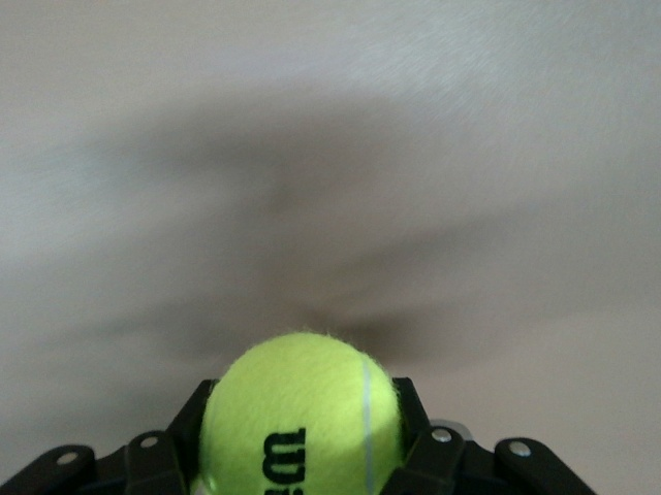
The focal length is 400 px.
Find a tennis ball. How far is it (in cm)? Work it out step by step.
Position in the image: (302, 420)
Edge pixels: (205, 413), (398, 413)
Size in the image = 398 - 205 = 193 px
Physical size ≈ 5.9 cm
Depth = focal length × physical size / size in the image = 400 × 5.9 / 193 = 12.2 cm
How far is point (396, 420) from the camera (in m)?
0.121
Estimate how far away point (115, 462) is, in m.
0.108
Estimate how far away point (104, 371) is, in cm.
20.0
